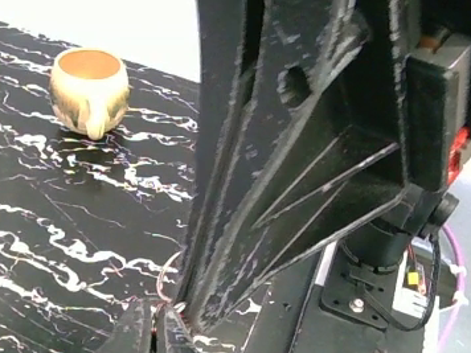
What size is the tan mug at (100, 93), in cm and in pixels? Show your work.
True size ≈ 9.5 cm
Endpoints: (52, 93), (128, 93)
Size in the image = 128 − 52 = 76 px
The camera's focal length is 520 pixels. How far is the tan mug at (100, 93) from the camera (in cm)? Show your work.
Depth = focal length × true size / size in the image = 520 × 9.5 / 76 = 65.0 cm
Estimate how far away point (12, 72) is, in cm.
78.1
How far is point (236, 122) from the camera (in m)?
0.14
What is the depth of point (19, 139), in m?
0.67
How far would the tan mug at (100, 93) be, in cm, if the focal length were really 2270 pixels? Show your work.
Depth = focal length × true size / size in the image = 2270 × 9.5 / 76 = 283.8 cm
